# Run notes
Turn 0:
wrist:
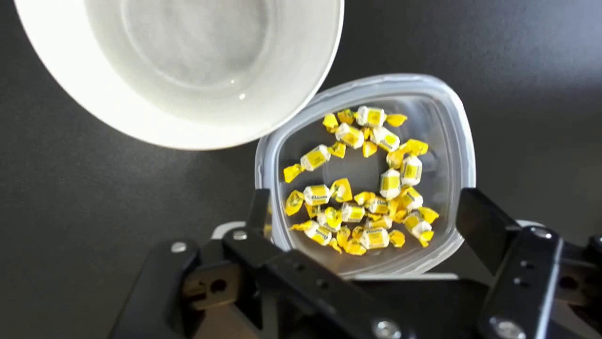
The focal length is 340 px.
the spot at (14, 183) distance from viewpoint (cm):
25.8
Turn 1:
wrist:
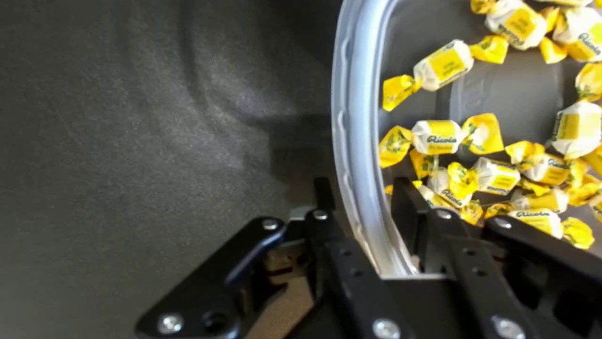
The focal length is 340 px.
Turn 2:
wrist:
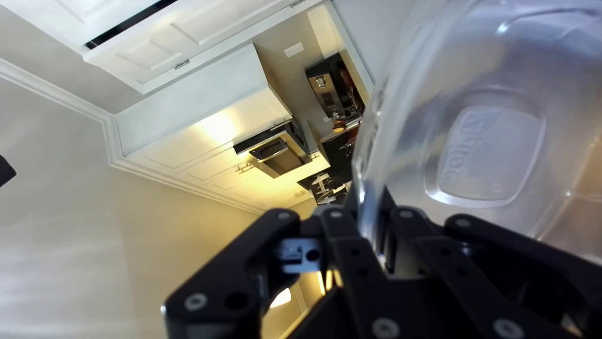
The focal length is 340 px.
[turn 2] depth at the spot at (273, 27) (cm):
183.0
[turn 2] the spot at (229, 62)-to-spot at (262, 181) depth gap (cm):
92.6
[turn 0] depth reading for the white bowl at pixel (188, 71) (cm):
26.1
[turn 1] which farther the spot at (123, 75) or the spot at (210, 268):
spot at (123, 75)
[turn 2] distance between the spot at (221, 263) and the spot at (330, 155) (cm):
301.2
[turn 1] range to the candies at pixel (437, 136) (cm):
17.7
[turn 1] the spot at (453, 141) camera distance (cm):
17.8
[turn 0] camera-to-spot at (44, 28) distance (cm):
18.6
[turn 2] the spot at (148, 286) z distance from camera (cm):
188.2
